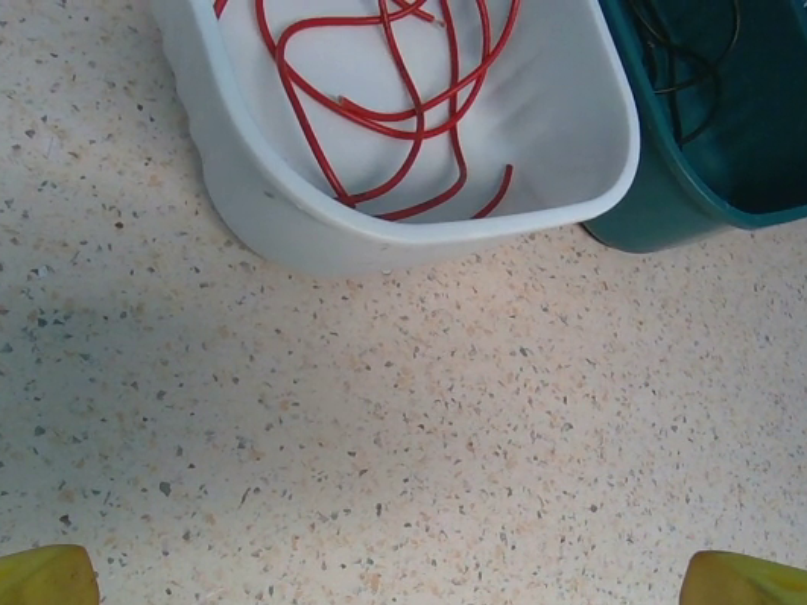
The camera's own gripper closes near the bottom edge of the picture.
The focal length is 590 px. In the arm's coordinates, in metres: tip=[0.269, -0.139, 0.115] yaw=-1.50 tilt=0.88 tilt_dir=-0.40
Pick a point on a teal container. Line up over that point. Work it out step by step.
Teal container: pixel (771, 158)
Going straight down, the gripper lands at: (223, 559)
Gap right in the image: about 0.278 m
Gap up in the image: about 0.213 m
Image right, in the arm's axes = (cos(yaw), sin(yaw)) = (cos(-1.50), sin(-1.50)) = (0.071, -0.997)
Image up, in the arm's axes = (-sin(yaw), cos(yaw)) = (0.997, 0.071)
Move = gap right * image right + gap up * image up = 0.278 * (0.071, -0.997) + 0.213 * (0.997, 0.071) = (0.232, -0.262) m
Target = tip + move = (0.269, -0.139) + (0.232, -0.262) = (0.501, -0.401) m
Length of the move = sqrt(0.232^2 + (-0.262)^2) = 0.350 m
Lined up already (within 0.02 m)? 0.350 >= 0.02, so no
